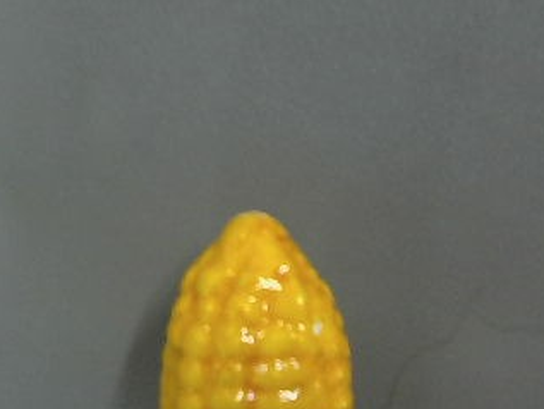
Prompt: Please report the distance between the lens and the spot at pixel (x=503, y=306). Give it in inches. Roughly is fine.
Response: About 7 in.

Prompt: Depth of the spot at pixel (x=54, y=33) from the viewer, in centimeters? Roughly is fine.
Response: About 17 cm.

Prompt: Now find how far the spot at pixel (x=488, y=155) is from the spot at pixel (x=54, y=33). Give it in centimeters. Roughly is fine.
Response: About 10 cm.

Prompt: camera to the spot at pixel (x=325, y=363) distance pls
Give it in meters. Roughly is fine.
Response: About 0.14 m.

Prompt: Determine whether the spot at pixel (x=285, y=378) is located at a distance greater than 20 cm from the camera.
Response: No.

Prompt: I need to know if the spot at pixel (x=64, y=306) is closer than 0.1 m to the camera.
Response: No.

